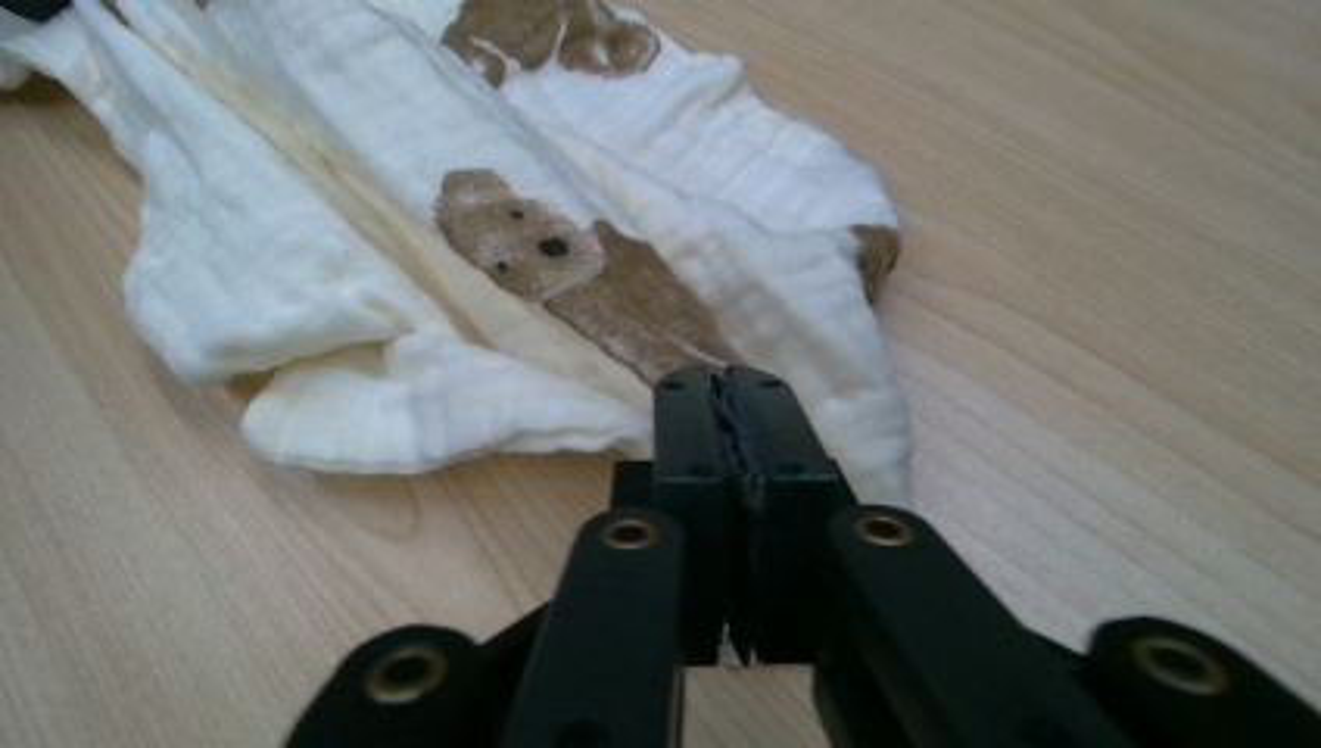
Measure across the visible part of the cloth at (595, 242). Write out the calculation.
Actual size ≈ 18.1 cm
Edge pixels: (142, 216), (892, 260)
Apparent size = √((892 − 142)² + (260 − 216)²) = 751 px
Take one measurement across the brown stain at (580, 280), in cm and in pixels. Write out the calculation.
Actual size ≈ 2.0 cm
Edge pixels: (557, 316), (616, 228)
Apparent size = √((616 − 557)² + (316 − 228)²) = 106 px
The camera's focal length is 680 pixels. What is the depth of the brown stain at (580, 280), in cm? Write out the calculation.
Distance from the camera = focal length × actual size ÷ apparent size = 680 × 2.0 ÷ 106 = 12.8 cm
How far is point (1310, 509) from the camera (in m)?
0.132
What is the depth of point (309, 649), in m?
0.128
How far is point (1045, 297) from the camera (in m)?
0.158
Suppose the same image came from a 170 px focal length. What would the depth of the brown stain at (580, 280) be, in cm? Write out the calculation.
Distance from the camera = focal length × actual size ÷ apparent size = 170 × 2.0 ÷ 106 = 3.2 cm
